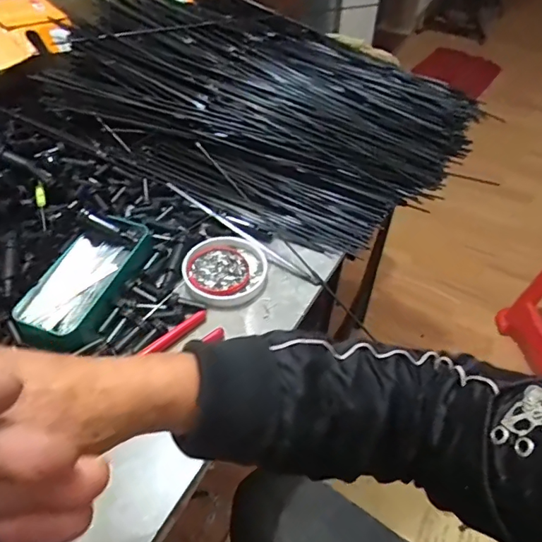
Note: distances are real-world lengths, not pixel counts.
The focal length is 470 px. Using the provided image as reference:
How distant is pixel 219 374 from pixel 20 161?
450 mm

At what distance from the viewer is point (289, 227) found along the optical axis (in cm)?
57.2

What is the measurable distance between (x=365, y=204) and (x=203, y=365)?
0.39 metres

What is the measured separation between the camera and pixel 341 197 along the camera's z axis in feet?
1.98

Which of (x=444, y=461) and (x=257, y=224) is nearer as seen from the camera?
(x=444, y=461)

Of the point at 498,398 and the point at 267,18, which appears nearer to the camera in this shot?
the point at 498,398

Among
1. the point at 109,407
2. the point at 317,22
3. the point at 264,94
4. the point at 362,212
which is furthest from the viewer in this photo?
the point at 317,22

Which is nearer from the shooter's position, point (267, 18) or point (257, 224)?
point (257, 224)

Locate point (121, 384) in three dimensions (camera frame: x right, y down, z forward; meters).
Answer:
(-0.071, 0.054, 0.228)

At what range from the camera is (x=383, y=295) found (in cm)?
168.6

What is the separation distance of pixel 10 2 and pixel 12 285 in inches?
20.80

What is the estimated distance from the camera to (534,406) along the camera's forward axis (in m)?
0.25

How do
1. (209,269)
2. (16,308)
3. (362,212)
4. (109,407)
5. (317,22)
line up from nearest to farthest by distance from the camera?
(109,407) < (16,308) < (209,269) < (362,212) < (317,22)

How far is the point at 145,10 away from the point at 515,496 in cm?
77.1

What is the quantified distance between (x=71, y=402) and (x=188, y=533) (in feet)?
3.19

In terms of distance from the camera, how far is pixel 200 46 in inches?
27.27

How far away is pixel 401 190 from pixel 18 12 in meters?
0.63

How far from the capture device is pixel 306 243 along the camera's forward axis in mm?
564

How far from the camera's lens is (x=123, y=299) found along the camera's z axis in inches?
18.84

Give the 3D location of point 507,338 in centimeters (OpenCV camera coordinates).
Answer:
(77.1, 21.9, 153.2)

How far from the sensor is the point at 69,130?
666 mm

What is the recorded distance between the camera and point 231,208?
58.5 cm

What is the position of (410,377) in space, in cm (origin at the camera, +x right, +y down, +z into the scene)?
(9.0, 6.9, 30.6)
